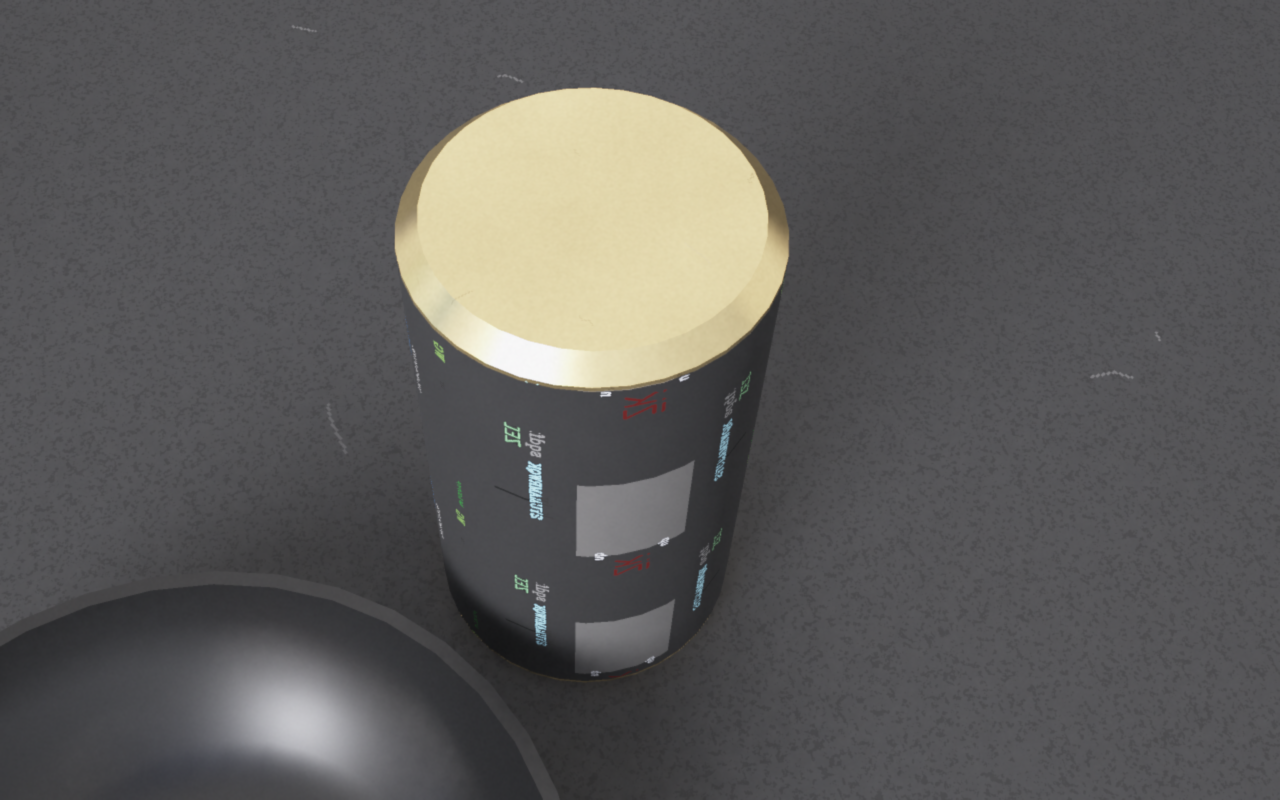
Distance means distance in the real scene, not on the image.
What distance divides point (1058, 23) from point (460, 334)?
0.30m

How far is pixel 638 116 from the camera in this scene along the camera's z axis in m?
0.24

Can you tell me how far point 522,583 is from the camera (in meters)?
0.27

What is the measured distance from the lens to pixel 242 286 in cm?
37.2

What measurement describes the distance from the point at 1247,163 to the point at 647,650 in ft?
0.81

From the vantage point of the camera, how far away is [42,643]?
278 mm

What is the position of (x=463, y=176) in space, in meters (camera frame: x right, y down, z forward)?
(-0.030, -0.037, 0.233)

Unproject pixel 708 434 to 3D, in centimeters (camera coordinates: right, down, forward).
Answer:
(1.2, 0.6, 23.9)

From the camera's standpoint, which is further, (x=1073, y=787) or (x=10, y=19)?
(x=10, y=19)

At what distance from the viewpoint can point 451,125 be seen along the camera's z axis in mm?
410

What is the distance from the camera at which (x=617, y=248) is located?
225mm

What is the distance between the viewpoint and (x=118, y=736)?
288 millimetres

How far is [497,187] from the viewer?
0.23 m

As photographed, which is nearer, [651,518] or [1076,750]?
[651,518]

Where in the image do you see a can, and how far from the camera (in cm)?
(589, 368), 21.4 cm

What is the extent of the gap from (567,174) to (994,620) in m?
0.16

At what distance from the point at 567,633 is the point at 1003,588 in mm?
110

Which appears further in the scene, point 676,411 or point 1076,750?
point 1076,750
